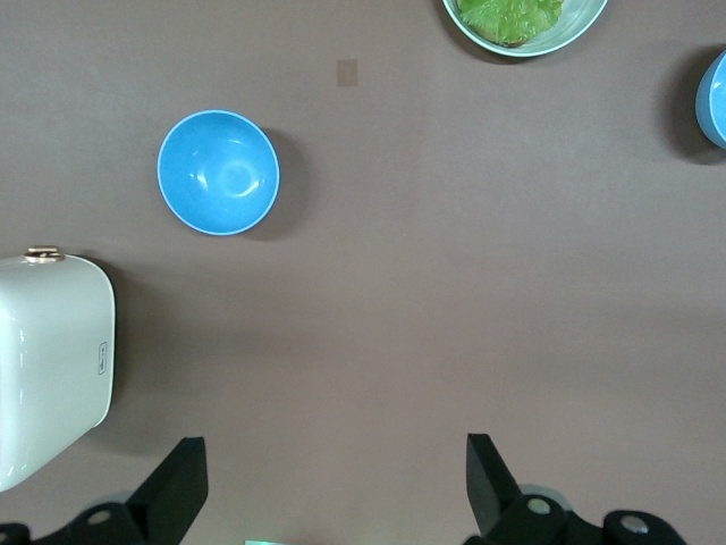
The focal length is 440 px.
Side to side, the width of the blue bowl at pixel (218, 167) is about 13 cm.
Along the camera's viewing axis, the toaster at pixel (57, 295) is 46 cm out.
